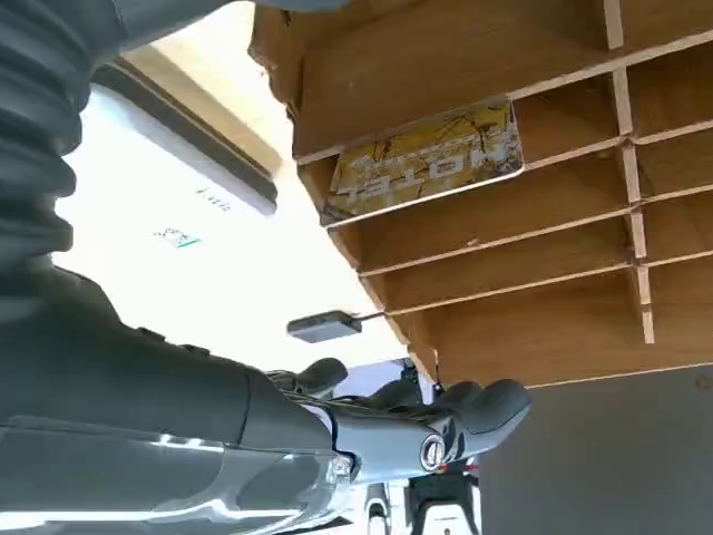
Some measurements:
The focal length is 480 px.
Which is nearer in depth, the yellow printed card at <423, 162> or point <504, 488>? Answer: the yellow printed card at <423, 162>
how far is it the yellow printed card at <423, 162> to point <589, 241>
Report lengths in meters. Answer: about 0.090 m
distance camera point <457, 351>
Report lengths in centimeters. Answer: about 23.9 cm
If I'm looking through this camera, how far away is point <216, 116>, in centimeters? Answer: about 25.8 cm
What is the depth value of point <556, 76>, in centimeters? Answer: about 12.6 cm
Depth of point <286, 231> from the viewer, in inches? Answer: about 14.4 in
